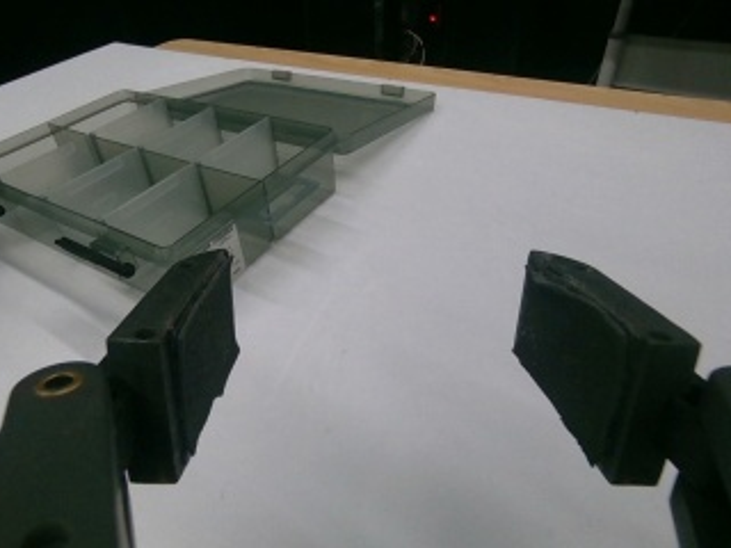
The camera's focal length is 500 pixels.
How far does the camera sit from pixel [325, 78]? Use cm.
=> around 45.1 centimetres
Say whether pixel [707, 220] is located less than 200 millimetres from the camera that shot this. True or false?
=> false
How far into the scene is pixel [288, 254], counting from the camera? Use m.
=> around 0.263 metres
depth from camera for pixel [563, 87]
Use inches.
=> around 18.2 inches
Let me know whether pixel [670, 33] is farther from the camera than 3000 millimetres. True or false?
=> false
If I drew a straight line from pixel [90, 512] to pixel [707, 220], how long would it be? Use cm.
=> around 31.0 centimetres
